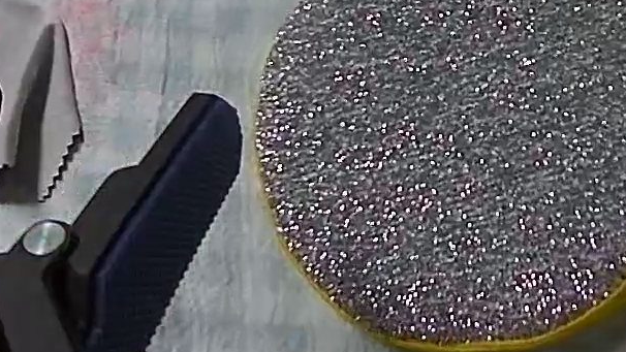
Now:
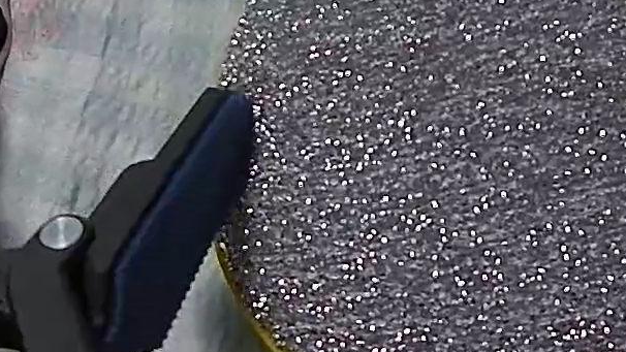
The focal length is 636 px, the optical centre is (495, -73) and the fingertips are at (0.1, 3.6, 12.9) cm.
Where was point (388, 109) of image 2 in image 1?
[398, 121]
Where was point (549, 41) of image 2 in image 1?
[511, 67]
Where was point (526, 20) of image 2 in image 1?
[494, 50]
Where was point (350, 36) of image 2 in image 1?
[366, 65]
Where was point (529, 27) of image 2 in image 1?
[496, 56]
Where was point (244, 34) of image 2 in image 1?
[279, 59]
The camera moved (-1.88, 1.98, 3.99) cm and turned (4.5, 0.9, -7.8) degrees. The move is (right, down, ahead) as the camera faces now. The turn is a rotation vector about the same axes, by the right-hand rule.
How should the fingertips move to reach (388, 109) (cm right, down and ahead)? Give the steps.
In image 1: (398, 121)
Lens distortion: too large to triangulate
Depth: about 10.3 cm
Right of the camera: about -1.8 cm
Down from the camera: about 3.1 cm
Offset = (right, down, depth) - fingertips = (-1.8, 3.1, 10.3) - (0.1, 3.6, 12.9) = (-1.9, -0.5, -2.6) cm
Between the fingers? maybe
